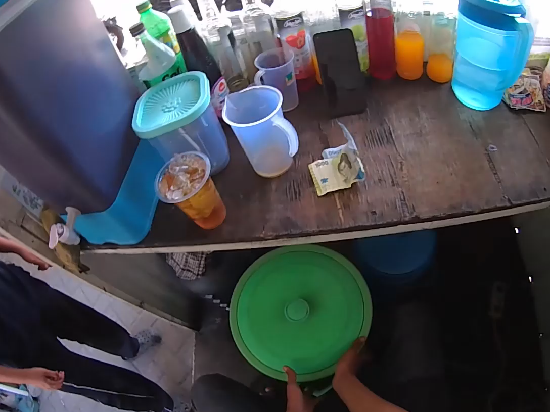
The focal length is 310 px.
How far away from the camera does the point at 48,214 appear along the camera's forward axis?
21.10 inches

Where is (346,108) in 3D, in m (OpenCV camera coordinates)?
(0.296, -0.402, 1.225)

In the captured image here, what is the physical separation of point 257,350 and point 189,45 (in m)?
0.654

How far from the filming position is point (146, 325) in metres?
1.357

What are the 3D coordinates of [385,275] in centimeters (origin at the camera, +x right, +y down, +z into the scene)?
(28.6, 18.6, 76.8)

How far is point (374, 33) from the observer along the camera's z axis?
52.7 centimetres

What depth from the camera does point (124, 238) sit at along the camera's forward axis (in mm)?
524

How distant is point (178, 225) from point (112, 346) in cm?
107.6

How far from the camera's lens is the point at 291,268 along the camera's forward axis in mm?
763

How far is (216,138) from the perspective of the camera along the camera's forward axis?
0.535m

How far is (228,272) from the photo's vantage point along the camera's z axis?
3.366 feet

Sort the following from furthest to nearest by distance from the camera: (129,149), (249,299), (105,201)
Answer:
(249,299) → (129,149) → (105,201)

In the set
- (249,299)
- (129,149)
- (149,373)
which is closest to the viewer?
(129,149)

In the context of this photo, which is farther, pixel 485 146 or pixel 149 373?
pixel 149 373

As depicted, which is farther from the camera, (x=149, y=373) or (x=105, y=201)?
(x=149, y=373)

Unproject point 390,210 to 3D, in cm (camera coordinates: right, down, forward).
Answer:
(17.4, 0.7, 44.9)

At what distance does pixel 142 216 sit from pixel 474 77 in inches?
26.21

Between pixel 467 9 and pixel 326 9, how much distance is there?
26.7cm

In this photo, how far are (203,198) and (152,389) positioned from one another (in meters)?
1.045

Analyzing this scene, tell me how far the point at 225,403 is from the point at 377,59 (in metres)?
0.853

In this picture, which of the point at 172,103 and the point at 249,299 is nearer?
the point at 172,103

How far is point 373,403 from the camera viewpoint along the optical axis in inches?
17.55

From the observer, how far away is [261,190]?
1.731 feet
